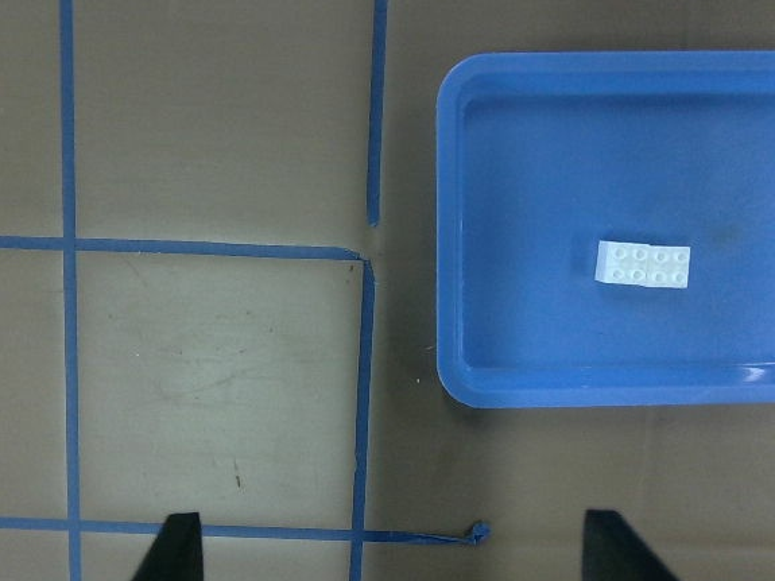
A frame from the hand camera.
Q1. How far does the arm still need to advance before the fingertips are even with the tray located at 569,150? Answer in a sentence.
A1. For the fingertips to be even with the tray located at 569,150, the arm must advance 35.0 cm.

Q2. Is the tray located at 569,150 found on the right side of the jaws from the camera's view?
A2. yes

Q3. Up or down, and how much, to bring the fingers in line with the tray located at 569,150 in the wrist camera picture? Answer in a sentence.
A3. The gripper's vertical error to the tray located at 569,150, expressed in its own frame, is 13.2 cm up.

